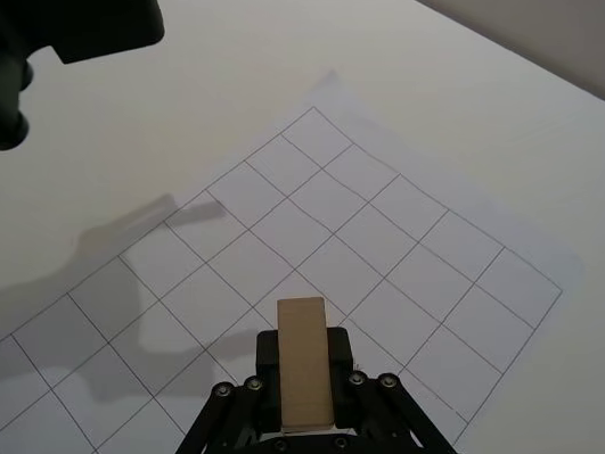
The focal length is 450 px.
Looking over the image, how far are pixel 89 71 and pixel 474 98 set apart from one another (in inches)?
11.50

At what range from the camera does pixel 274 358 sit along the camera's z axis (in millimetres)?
164

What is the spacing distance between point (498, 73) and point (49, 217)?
0.338 meters

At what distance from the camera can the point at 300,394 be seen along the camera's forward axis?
15.8cm

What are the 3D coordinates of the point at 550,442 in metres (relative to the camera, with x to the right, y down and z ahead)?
(0.124, 0.108, 0.226)

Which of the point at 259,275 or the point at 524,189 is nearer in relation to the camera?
the point at 259,275

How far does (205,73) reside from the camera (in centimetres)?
34.1

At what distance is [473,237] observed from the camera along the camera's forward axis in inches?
10.92

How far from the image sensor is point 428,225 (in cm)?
28.1

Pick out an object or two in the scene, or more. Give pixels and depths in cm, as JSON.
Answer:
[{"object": "paper", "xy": [270, 229], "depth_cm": 27.6}, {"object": "stamp", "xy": [303, 365], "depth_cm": 16.1}]

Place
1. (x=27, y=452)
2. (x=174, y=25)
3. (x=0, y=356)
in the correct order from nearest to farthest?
(x=27, y=452) → (x=0, y=356) → (x=174, y=25)

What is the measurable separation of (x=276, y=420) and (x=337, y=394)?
23 millimetres

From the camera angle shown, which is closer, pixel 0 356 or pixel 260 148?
pixel 0 356

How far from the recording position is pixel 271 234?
27.4 cm

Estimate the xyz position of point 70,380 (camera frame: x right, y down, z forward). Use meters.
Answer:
(-0.122, 0.081, 0.230)

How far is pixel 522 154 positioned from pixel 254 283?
20.3 cm

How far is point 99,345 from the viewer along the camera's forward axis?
0.239 m

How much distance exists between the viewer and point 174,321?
24.6cm
